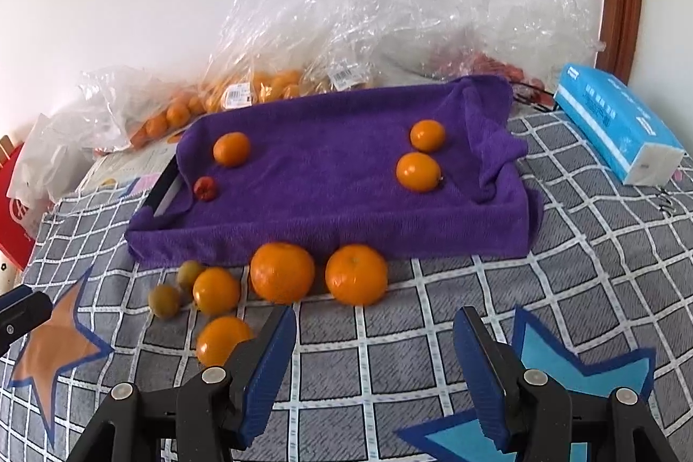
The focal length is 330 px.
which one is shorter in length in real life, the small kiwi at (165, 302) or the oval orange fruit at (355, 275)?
The small kiwi
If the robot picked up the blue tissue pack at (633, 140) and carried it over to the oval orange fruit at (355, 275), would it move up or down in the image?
Down
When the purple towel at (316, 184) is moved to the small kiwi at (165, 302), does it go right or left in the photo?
Left
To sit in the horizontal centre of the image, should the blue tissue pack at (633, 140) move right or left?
Left
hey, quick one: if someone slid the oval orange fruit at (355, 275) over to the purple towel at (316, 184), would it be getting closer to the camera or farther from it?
Farther
